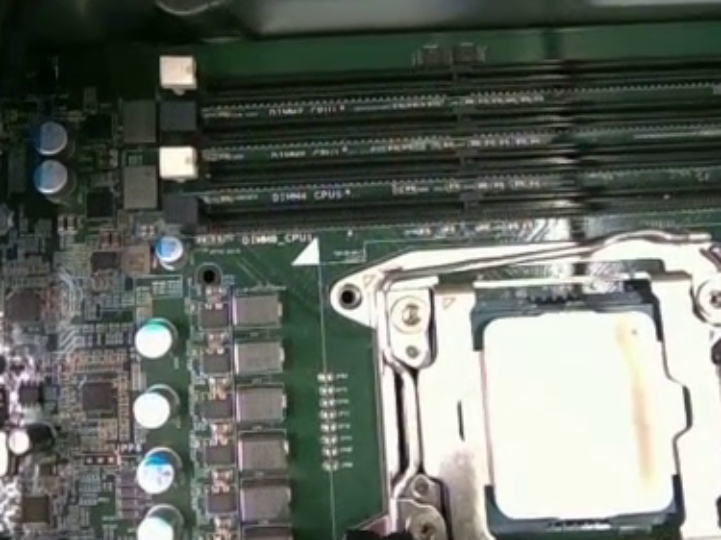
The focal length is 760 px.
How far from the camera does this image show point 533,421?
172 mm

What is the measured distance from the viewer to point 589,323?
0.174 m

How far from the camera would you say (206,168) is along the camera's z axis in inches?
6.78

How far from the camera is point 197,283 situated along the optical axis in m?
0.174

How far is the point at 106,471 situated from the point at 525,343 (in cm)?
9.7

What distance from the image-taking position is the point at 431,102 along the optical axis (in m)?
0.181

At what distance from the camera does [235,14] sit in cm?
17.2

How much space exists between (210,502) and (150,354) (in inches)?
1.40

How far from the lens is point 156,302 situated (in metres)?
0.173

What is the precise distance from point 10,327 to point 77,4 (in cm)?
7.5

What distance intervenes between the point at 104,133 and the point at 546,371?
115mm

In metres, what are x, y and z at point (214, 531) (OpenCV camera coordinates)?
(-0.033, 0.058, 0.171)

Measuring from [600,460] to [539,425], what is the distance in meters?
0.015

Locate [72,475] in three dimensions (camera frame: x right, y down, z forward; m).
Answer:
(-0.065, 0.046, 0.169)

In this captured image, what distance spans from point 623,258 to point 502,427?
0.158 feet

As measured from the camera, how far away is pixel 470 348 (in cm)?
17.3

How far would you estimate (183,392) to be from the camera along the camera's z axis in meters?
0.172

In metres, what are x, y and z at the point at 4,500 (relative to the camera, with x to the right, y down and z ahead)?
(-0.080, 0.052, 0.167)
